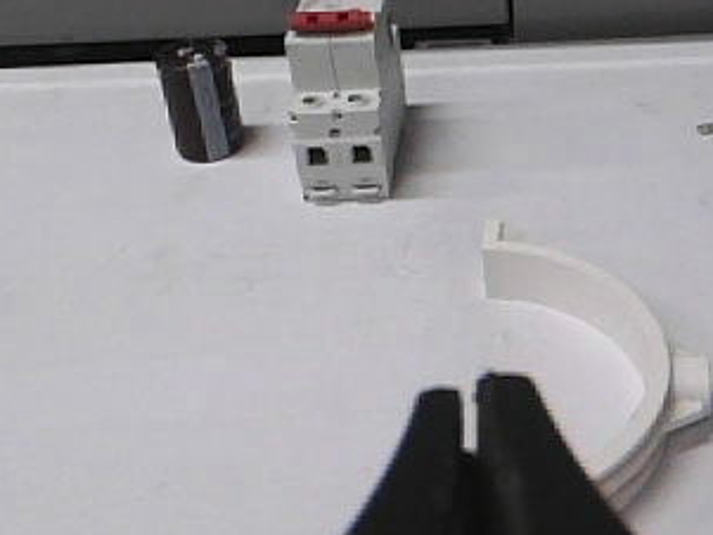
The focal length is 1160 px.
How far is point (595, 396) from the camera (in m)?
0.363
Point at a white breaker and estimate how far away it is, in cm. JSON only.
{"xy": [342, 39], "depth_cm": 44.7}
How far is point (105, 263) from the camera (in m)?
0.445
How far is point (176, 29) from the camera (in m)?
0.590
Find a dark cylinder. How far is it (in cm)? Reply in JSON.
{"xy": [195, 69], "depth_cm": 48.3}
